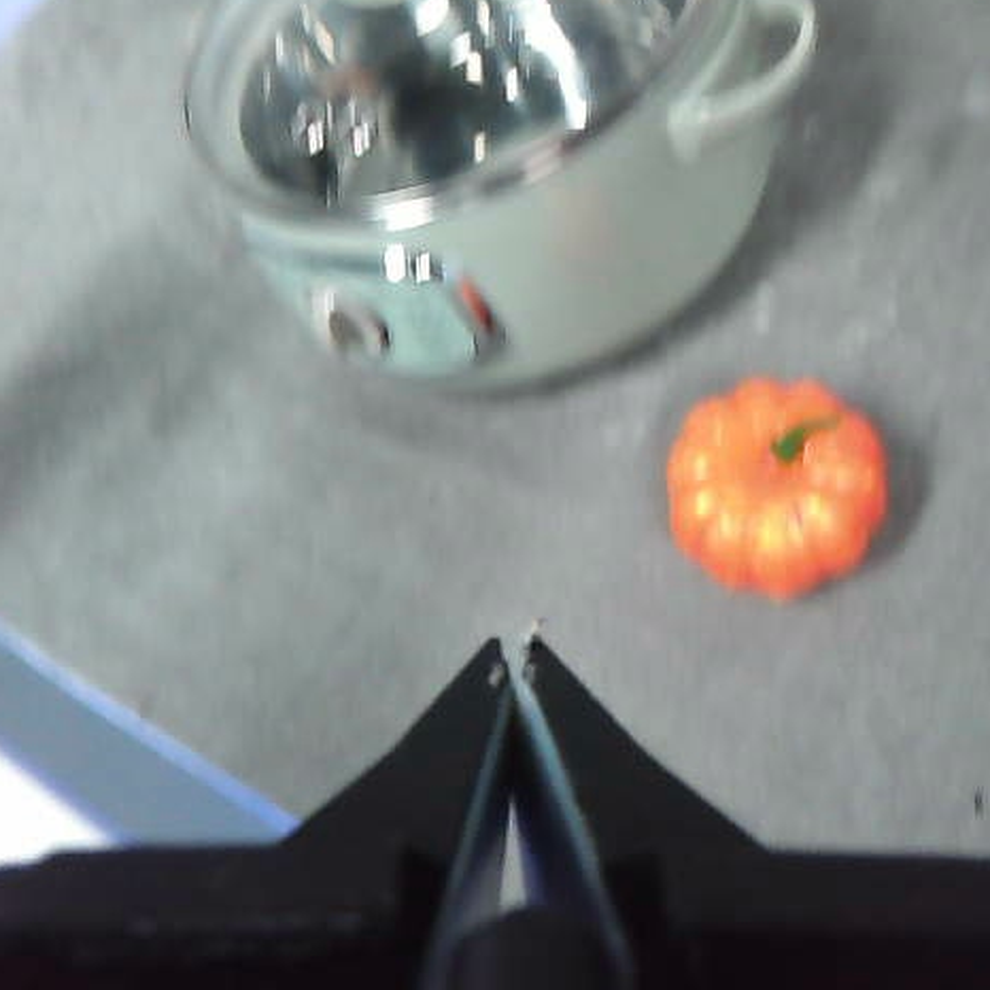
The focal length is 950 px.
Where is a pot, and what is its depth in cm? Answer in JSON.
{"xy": [485, 173], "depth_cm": 34.0}
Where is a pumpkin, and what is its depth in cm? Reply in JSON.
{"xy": [778, 489], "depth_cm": 34.1}
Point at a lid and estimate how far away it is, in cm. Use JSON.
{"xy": [353, 92], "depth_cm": 49.4}
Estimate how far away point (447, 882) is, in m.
0.076
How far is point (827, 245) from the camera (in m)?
0.443
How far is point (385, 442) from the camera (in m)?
0.475
